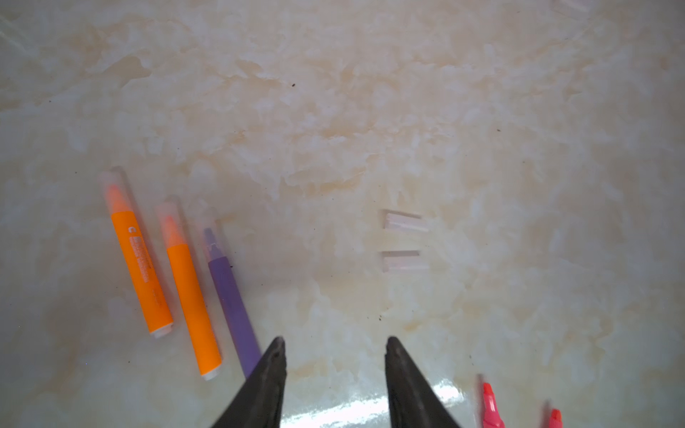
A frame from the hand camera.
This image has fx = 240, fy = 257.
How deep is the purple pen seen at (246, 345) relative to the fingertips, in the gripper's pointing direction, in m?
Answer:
0.06
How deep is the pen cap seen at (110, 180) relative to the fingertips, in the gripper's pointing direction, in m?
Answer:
0.14
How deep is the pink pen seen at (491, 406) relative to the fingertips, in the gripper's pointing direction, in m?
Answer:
0.04
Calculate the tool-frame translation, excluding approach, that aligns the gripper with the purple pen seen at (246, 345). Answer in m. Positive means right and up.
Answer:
(-0.07, -0.08)
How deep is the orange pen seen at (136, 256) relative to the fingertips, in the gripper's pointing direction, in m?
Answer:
0.09
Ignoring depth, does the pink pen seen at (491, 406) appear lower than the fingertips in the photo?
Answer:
yes
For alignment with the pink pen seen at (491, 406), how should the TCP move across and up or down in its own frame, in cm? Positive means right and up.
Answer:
(+12, -13)
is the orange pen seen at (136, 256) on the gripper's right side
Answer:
no
